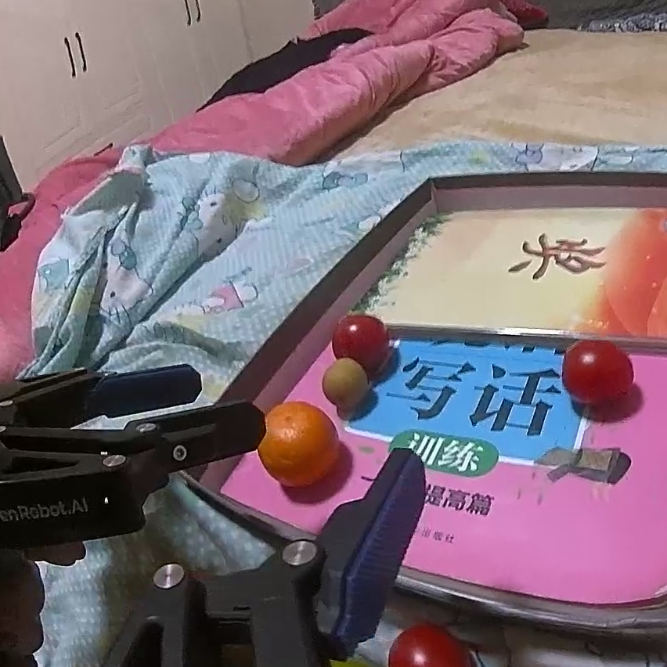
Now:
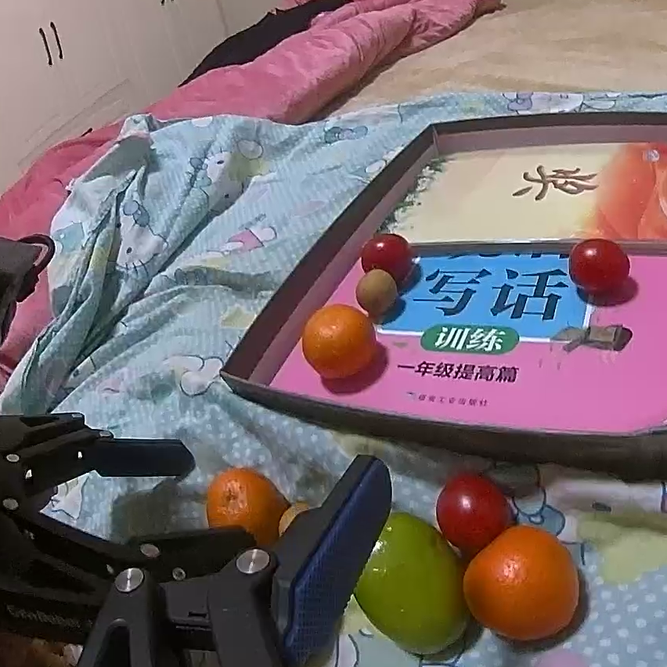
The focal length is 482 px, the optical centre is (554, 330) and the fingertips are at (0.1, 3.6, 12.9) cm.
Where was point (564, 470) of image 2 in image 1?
[533, 635]
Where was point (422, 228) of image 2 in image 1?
[405, 305]
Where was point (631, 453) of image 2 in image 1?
[612, 634]
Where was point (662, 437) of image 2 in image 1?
[650, 630]
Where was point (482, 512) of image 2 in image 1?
out of view
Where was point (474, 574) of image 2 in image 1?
out of view
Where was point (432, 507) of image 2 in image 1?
[385, 657]
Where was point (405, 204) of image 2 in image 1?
[391, 273]
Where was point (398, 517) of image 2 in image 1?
[351, 663]
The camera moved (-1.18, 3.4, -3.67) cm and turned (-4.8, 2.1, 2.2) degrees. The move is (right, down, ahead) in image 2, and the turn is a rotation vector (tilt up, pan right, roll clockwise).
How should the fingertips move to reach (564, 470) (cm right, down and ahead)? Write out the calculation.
In image 1: (533, 635)
Lens distortion: too large to triangulate
Depth by eye: about 17.5 cm
Right of the camera = (x - centre x) * depth / focal length = (564 - 554) * 17.5 / 482 = 0.4 cm
Down from the camera = (y - centre y) * depth / focal length = (470 - 330) * 17.5 / 482 = 5.1 cm
From the fingertips = (right, down, depth) - fingertips = (0.4, 5.1, 17.5) - (0.1, 3.6, 12.9) = (0.3, 1.5, 4.6) cm
Between the fingers? no
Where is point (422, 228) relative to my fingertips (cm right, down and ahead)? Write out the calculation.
In image 1: (405, 305)
Lens distortion: too large to triangulate
Depth by eye: about 30.5 cm
Right of the camera: about -8.7 cm
Down from the camera: about -6.7 cm
From the fingertips = (right, down, depth) - fingertips = (-8.7, -6.7, 30.5) - (0.1, 3.6, 12.9) = (-8.8, -10.3, 17.6) cm
Between the fingers? no
